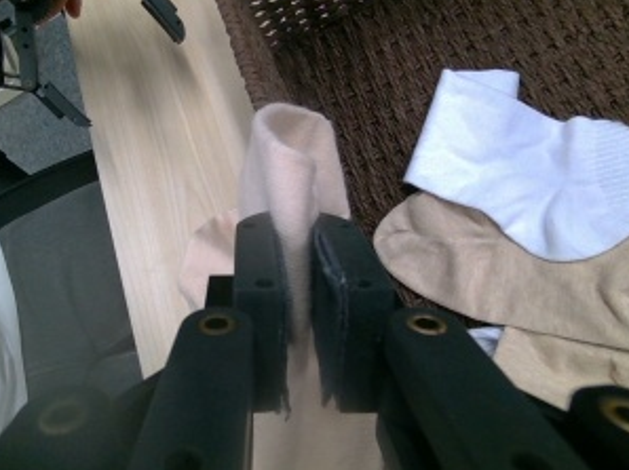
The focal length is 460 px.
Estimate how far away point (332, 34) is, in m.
0.34
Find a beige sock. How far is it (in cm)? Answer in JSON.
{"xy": [617, 300], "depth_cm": 22.7}
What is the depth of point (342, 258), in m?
0.09
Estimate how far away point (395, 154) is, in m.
0.31
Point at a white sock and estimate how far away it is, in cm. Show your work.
Location: (577, 182)
Edge pixels: (526, 248), (585, 119)
Apparent size = √((585 − 526)² + (248 − 119)²) = 142 px
Physical size ≈ 8.2 cm
Distance = focal length × physical size / apparent size = 460 × 8.2 / 142 = 26.6 cm
